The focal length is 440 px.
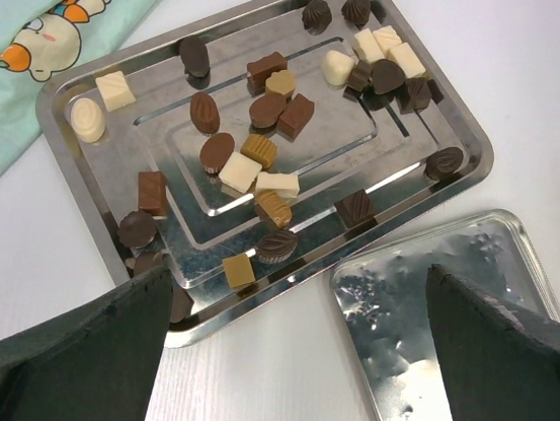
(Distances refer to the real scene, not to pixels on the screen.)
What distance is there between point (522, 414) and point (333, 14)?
0.430 metres

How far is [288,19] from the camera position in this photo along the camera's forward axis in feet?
1.422

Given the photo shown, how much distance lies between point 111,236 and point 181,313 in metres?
0.083

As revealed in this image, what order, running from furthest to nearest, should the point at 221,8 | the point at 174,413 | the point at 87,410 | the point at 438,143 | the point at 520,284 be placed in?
the point at 221,8 > the point at 438,143 > the point at 520,284 > the point at 174,413 > the point at 87,410

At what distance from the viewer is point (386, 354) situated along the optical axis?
1.124 feet

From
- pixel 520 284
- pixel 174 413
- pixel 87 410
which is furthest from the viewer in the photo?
pixel 520 284

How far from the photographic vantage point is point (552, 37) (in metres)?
0.454

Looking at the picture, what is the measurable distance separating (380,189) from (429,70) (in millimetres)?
132

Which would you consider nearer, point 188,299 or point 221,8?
point 188,299

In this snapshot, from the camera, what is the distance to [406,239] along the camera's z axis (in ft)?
1.214

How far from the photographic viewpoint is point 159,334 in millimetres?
134

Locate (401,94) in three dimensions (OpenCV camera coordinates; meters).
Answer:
(0.116, -0.109, 0.410)

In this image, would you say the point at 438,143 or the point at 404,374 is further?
the point at 438,143

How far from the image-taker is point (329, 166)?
0.389 m

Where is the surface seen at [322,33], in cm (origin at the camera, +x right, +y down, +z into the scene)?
(4.2, -17.4, 43.2)

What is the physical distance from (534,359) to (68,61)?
16.38 inches

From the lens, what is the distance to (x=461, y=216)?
0.385 meters

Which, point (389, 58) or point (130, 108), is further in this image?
point (389, 58)

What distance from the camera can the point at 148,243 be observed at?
34.4 cm

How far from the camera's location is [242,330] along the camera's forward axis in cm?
34.5

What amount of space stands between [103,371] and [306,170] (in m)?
0.304

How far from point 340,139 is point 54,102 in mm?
248

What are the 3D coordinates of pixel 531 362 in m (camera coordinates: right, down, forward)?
(0.046, 0.028, 0.077)
